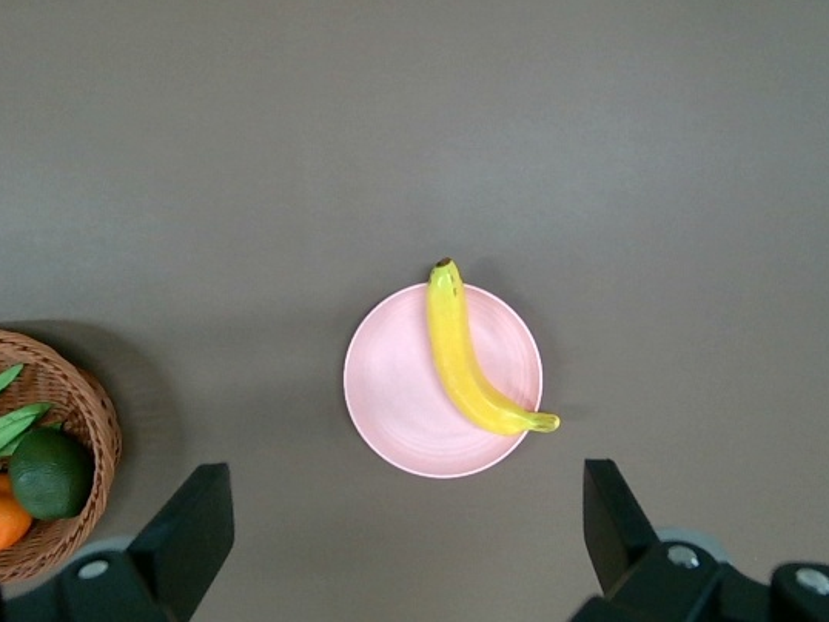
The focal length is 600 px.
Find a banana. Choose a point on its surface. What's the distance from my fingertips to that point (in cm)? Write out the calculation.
Where the fingertips would meet: pixel (408, 471), depth ≈ 16.4 cm
Banana: pixel (466, 368), depth ≈ 58.9 cm
Ahead = object depth − fingertip depth = 58.9 − 16.4 = 42.5 cm
Right of the fingertips ≈ 2.9 cm
Down from the fingertips ≈ 5.3 cm
Distance = √(ahead² + right² + down²) = √(42.5² + 2.9² + 5.3²) = 42.9 cm
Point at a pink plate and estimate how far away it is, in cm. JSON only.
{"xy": [396, 416], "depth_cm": 61.3}
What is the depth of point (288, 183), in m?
0.61
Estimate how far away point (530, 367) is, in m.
0.60
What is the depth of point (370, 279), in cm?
61.7
